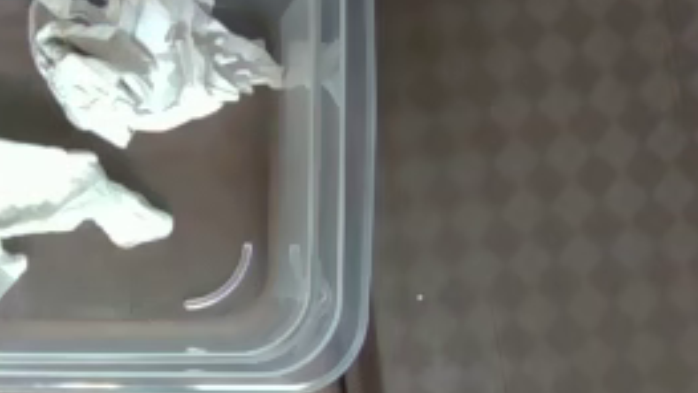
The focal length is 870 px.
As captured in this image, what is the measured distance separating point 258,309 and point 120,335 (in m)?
0.05

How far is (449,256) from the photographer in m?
0.31

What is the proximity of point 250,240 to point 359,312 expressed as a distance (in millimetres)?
101

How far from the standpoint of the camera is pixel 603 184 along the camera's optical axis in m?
0.33

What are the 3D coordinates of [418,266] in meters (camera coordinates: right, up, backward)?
(0.022, -0.025, -0.309)

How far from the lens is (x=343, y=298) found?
0.21m

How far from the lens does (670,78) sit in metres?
0.33

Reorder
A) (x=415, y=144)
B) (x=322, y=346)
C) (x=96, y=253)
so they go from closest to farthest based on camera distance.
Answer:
(x=322, y=346)
(x=96, y=253)
(x=415, y=144)

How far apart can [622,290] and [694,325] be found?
2.7 centimetres

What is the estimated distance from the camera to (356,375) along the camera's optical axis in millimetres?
300

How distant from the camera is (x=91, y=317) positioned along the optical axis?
28.7 cm

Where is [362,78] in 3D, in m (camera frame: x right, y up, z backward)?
(0.002, 0.028, -0.214)

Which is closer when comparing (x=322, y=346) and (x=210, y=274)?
(x=322, y=346)

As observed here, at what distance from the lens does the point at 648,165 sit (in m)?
0.33

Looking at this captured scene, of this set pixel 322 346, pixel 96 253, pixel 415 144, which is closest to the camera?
pixel 322 346

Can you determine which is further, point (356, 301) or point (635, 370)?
point (635, 370)

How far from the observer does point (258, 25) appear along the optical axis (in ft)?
0.93

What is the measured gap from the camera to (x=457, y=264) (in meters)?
0.31

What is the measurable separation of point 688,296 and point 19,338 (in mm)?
232

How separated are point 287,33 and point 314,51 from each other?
32 millimetres

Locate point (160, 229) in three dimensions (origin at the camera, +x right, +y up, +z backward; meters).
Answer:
(-0.064, -0.011, -0.285)

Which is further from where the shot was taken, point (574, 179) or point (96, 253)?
point (574, 179)

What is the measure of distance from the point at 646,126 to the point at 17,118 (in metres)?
0.22
